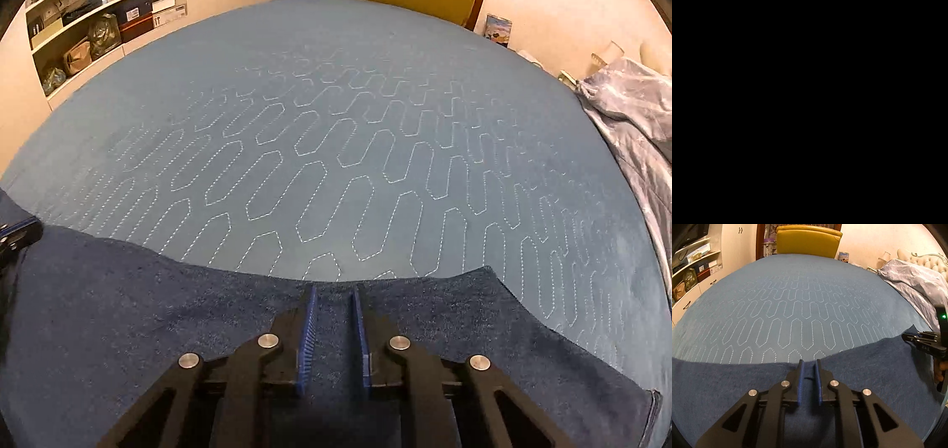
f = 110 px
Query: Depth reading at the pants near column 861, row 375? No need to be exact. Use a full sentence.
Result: The distance from the camera to the pants near column 861, row 375 is 12 cm.
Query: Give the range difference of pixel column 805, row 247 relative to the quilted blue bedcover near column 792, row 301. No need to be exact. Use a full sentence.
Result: From the viewpoint, pixel column 805, row 247 is farther than the quilted blue bedcover near column 792, row 301 by approximately 80 cm.
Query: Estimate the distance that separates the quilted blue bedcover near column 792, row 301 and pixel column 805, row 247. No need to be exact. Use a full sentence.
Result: In the real scene, the quilted blue bedcover near column 792, row 301 and pixel column 805, row 247 are separated by 136 cm, point to point.
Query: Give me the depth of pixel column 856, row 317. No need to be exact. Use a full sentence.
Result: The z-distance from the camera to pixel column 856, row 317 is 22 cm.
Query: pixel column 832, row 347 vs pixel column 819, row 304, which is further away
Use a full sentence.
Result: Looking at pixel column 832, row 347 and pixel column 819, row 304, the one further back is pixel column 819, row 304.
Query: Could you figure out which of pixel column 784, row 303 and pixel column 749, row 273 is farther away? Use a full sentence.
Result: Of pixel column 784, row 303 and pixel column 749, row 273, the more remote from the camera is pixel column 749, row 273.
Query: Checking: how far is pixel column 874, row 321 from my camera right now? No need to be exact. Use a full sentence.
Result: By my estimate, pixel column 874, row 321 is 23 cm from the camera.
